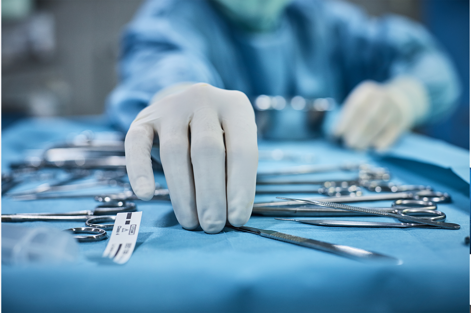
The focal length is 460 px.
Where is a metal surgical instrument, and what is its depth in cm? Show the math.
Pixel: (372, 197)
Edges: (253, 204), (449, 196)
Size in the image = √((449 − 253)² + (204 − 196)²) = 196 px
Physical size ≈ 15.9 cm
Distance from the camera = focal length × physical size ÷ size in the image = 460 × 15.9 ÷ 196 = 37.3 cm
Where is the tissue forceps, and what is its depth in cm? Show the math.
Pixel: (336, 212)
Edges: (252, 212), (444, 213)
Size in the image = √((444 − 252)² + (213 − 212)²) = 192 px
Physical size ≈ 14.1 cm
Distance from the camera = focal length × physical size ÷ size in the image = 460 × 14.1 ÷ 192 = 33.8 cm
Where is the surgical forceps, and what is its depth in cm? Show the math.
Pixel: (378, 212)
Edges: (278, 197), (459, 226)
Size in the image = √((459 − 278)² + (226 − 197)²) = 183 px
Physical size ≈ 12.6 cm
Distance from the camera = focal length × physical size ÷ size in the image = 460 × 12.6 ÷ 183 = 31.7 cm
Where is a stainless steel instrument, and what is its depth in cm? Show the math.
Pixel: (321, 244)
Edges: (226, 226), (401, 263)
Size in the image = √((401 − 226)² + (263 − 226)²) = 179 px
Physical size ≈ 10.6 cm
Distance from the camera = focal length × physical size ÷ size in the image = 460 × 10.6 ÷ 179 = 27.2 cm
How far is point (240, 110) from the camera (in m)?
0.337
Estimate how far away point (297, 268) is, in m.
0.259
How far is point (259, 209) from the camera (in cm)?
34.0
